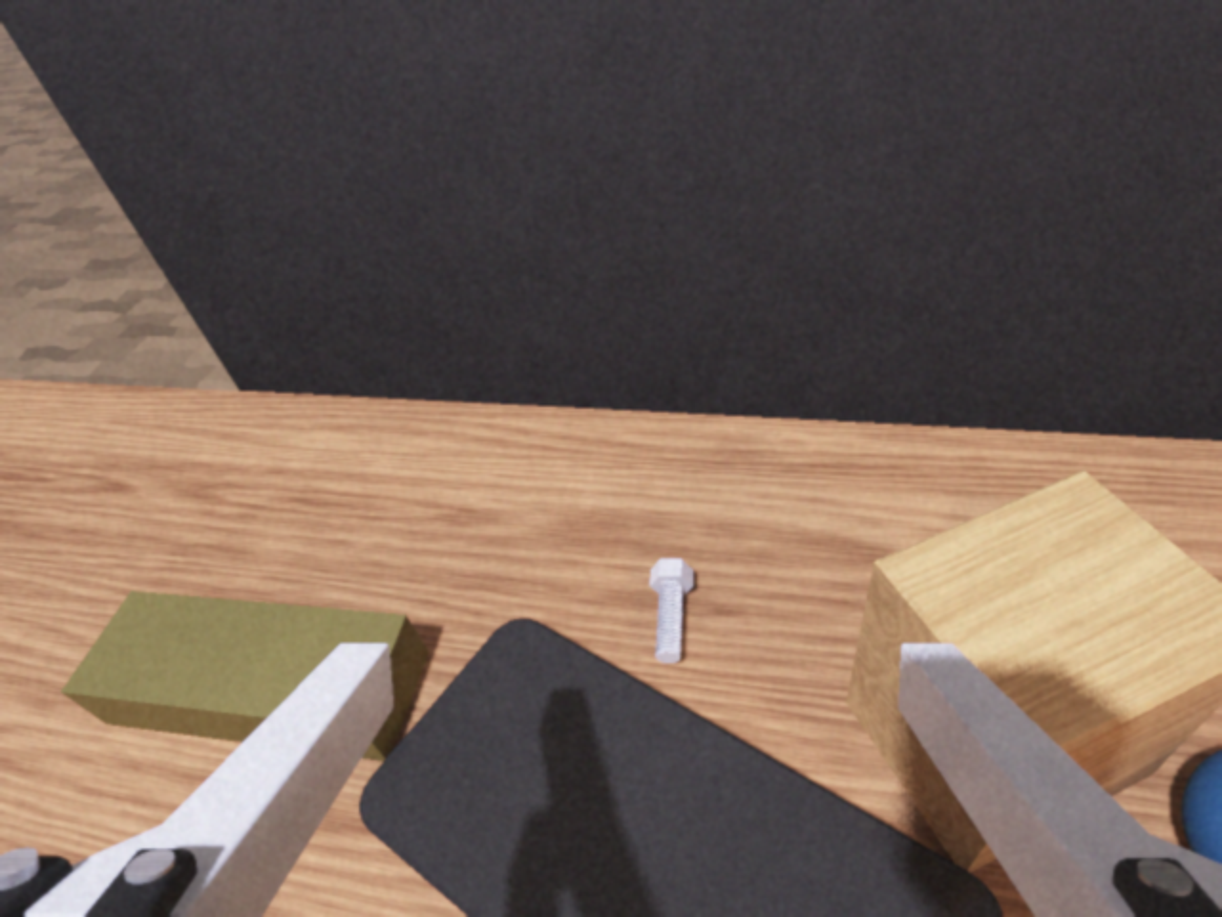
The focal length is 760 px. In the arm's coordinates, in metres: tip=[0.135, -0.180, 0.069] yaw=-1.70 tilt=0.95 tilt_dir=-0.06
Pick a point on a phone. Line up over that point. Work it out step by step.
Phone: pixel (629, 807)
Where the gripper would land, going straight down: (674, 829)
Offset right in the picture ≈ -0.012 m
Offset up in the picture ≈ 0.007 m
Picture right, in the arm's axes = (cos(yaw), sin(yaw)) = (cos(-1.70), sin(-1.70)) = (-0.129, -0.992)
Picture up, in the arm's axes = (-sin(yaw), cos(yaw)) = (0.992, -0.129)
Move = offset right × picture right + offset up × picture up = -0.012 × (-0.129, -0.992) + 0.007 × (0.992, -0.129) = (0.008, 0.011) m
Goal = tip + move = (0.135, -0.180) + (0.008, 0.011) = (0.143, -0.169) m
Length of the move = √(0.008² + 0.011²) = 0.014 m
Lined up before the move (within 0.02 m)? 0.014 < 0.02, so yes
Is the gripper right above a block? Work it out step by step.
Block: pixel (1047, 639)
Where the gripper would land, going straight down: (674, 829)
Offset right in the picture ≈ 0.082 m
Offset up in the picture ≈ 0.015 m
Picture right, in the arm's axes = (cos(yaw), sin(yaw)) = (cos(-1.70), sin(-1.70)) = (-0.129, -0.992)
Picture up, in the arm's axes = (-sin(yaw), cos(yaw)) = (0.992, -0.129)
Move = offset right × picture right + offset up × picture up = 0.082 × (-0.129, -0.992) + 0.015 × (0.992, -0.129) = (0.004, -0.083) m
Goal = tip + move = (0.135, -0.180) + (0.004, -0.083) = (0.139, -0.263) m
Length of the move = √(0.004² + (-0.083)²) = 0.083 m
Lined up (within 0.02 m)? 0.083 ≥ 0.02, so no
